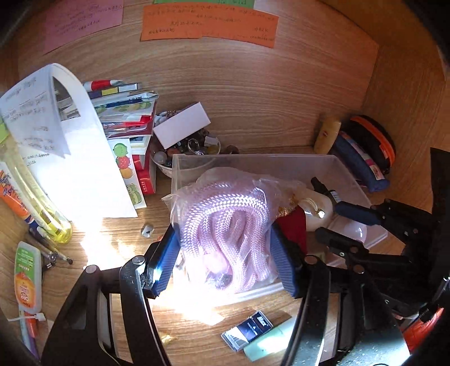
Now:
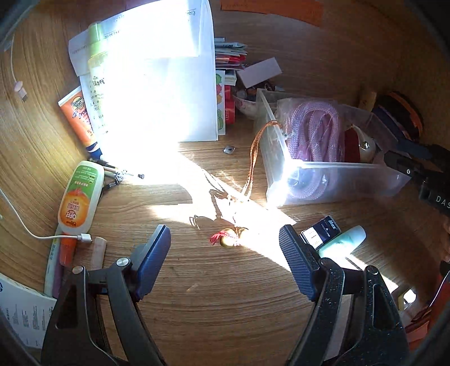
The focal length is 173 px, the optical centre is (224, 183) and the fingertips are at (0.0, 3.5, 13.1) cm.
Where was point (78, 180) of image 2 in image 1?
[21, 263]
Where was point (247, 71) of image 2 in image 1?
[165, 128]
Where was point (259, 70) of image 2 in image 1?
[179, 124]
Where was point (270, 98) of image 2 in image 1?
[191, 163]
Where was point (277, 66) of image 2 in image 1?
[204, 116]
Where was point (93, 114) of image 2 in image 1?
[20, 191]
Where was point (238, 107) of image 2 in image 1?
[160, 170]
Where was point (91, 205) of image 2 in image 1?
[36, 288]
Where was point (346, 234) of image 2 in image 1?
[277, 329]
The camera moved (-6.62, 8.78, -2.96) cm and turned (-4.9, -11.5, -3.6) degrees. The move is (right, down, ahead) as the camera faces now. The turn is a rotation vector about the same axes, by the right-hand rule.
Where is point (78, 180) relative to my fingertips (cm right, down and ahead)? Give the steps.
Same point in image 1: (21, 263)
Lens distortion: too large to triangulate
Depth ≈ 17.1 cm
Right of the camera ≈ -19.7 cm
Down from the camera ≈ -0.4 cm
From the fingertips = (right, down, depth) - fingertips = (-19.7, -0.4, 17.1) - (0.0, 3.5, 13.1) = (-19.7, -3.9, 4.0) cm
Would closing now pinch that exact spot? no
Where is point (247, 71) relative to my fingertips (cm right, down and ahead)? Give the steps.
Same point in image 1: (165, 128)
Lens distortion: too large to triangulate
Depth ≈ 23.7 cm
Right of the camera ≈ 3.6 cm
Down from the camera ≈ -18.0 cm
From the fingertips = (right, down, depth) - fingertips = (3.6, -18.0, 23.7) - (0.0, 3.5, 13.1) = (3.6, -21.5, 10.6) cm
Would closing now pinch that exact spot? no
